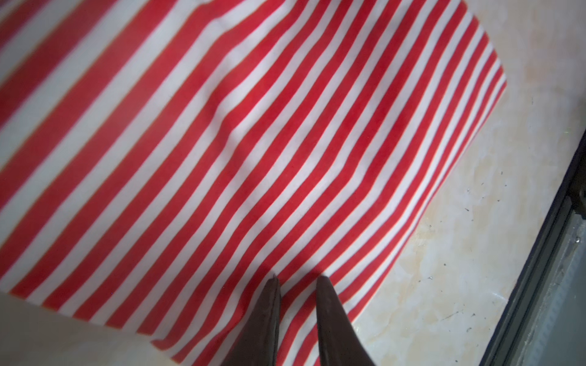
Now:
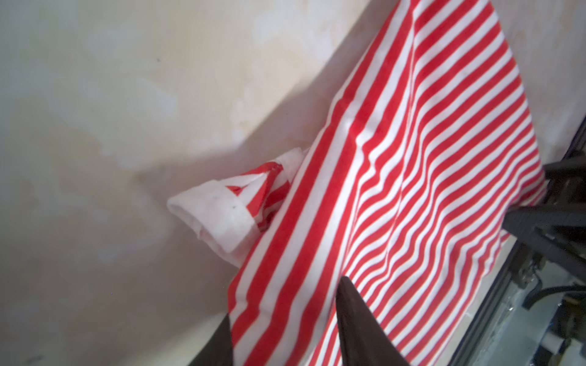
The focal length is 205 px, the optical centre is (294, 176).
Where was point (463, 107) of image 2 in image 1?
out of view
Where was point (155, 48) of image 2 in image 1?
out of view
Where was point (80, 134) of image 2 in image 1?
out of view
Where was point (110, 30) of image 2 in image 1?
out of view
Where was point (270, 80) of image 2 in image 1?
out of view
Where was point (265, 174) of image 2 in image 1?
out of view
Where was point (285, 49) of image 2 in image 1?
out of view
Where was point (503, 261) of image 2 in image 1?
[556, 182]
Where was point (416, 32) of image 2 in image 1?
out of view
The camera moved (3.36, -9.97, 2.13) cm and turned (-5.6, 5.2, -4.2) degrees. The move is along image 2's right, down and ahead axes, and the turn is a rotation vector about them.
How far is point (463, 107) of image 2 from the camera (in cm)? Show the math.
In image 1: out of view, so can't triangulate
Estimated depth: about 12.1 cm
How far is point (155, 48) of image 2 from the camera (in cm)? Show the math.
In image 1: out of view, so can't triangulate
Estimated depth: about 6.5 cm
